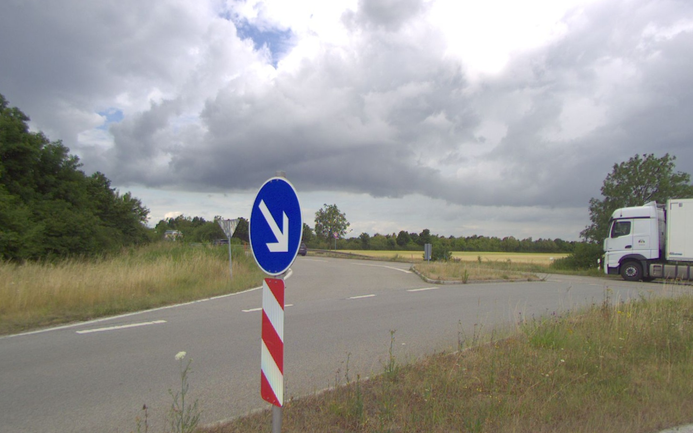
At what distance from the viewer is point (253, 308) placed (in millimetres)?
9476

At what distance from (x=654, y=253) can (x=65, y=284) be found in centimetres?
2566

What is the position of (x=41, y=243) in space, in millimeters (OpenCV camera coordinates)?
(-15116, 1292, 22030)

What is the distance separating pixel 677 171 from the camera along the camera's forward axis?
34883mm

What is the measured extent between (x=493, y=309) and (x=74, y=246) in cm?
2282

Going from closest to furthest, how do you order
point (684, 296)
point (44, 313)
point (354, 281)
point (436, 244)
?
point (44, 313) → point (684, 296) → point (354, 281) → point (436, 244)

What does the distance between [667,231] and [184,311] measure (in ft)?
80.8

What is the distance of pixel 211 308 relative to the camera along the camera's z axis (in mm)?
9495

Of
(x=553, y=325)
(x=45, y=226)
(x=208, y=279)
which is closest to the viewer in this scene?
(x=553, y=325)

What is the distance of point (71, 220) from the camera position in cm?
2394

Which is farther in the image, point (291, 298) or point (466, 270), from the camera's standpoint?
point (466, 270)

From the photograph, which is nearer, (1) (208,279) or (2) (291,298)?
(2) (291,298)

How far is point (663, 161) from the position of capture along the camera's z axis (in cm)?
3561

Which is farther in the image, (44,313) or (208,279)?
(208,279)

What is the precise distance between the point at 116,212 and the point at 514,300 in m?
32.0

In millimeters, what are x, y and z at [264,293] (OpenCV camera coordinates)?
(-2185, 1965, 12113)

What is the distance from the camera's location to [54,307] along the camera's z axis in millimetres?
9918

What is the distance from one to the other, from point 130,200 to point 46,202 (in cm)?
1437

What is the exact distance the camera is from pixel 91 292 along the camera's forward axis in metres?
11.4

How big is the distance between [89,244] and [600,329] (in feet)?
83.1

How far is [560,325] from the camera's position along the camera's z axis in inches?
273

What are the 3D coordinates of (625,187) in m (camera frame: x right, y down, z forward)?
(20.43, -2.02, 35.57)

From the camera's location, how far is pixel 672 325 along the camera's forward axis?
24.0ft
